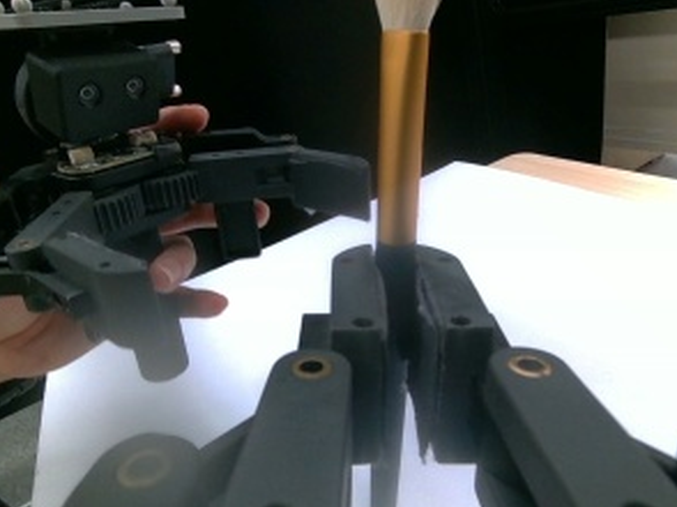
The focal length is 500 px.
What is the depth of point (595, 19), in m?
1.138
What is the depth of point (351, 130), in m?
1.091
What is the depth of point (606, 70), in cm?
154.7
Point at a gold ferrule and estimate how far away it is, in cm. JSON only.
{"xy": [401, 44], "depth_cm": 7.1}
